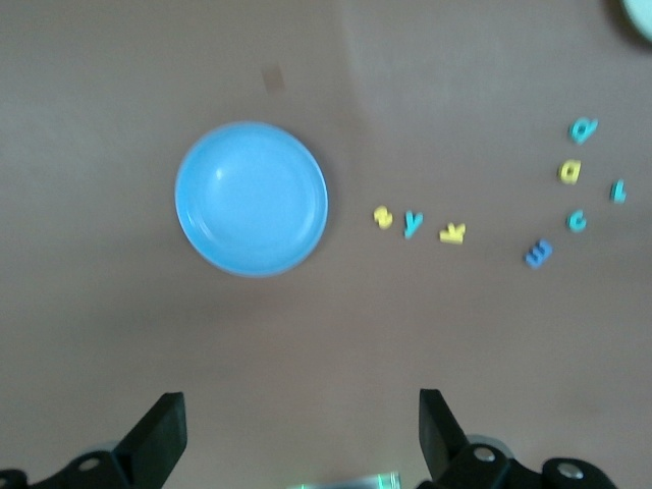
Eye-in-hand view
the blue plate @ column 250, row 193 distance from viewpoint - 53.4 centimetres.
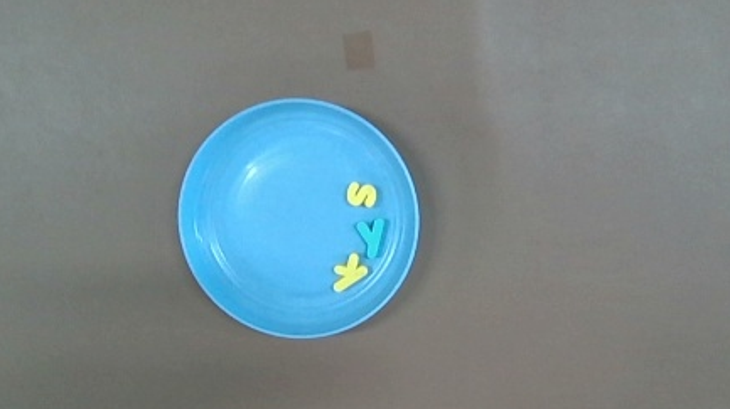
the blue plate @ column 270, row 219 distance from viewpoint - 55.8 centimetres.
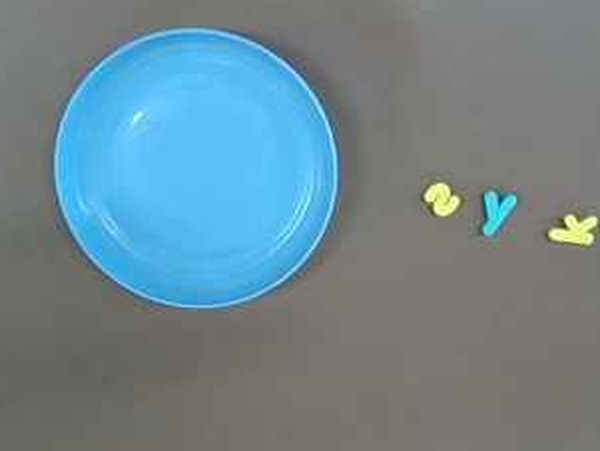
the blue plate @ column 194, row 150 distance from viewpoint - 56.1 centimetres.
